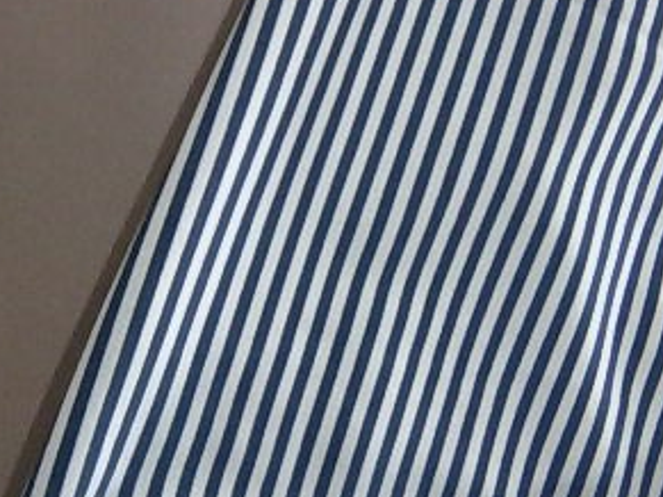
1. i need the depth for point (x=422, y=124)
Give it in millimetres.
Around 262 millimetres
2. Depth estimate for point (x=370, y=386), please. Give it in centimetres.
Around 25.9 centimetres
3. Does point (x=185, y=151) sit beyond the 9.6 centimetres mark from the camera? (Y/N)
Y
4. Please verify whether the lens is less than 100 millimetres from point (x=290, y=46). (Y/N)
N
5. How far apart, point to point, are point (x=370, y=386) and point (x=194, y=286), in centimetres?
Around 5.0 centimetres
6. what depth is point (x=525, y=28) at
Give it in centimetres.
Around 26.9 centimetres
